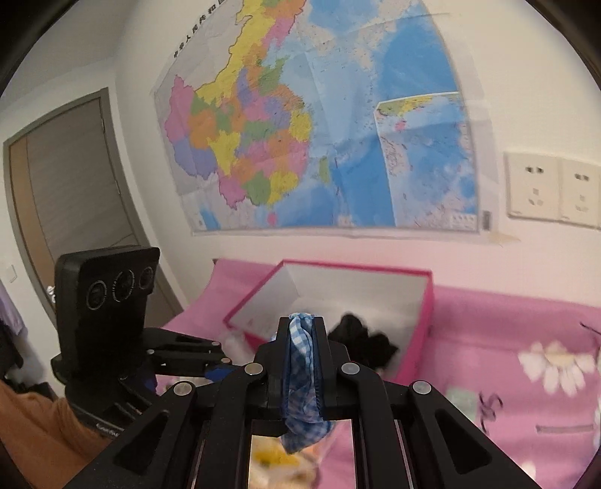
1. Quick one: point (x=453, y=157) or point (x=188, y=163), which is farther out from the camera?
point (x=188, y=163)
2. How far away from the viewer does point (x=135, y=268) sit (cm)? Just the number.
12.3
3. Tell me if point (x=335, y=133) is farther away than point (x=409, y=449).
yes
4. distance from camera to point (x=176, y=105) (cm)? Just the number.
51.6
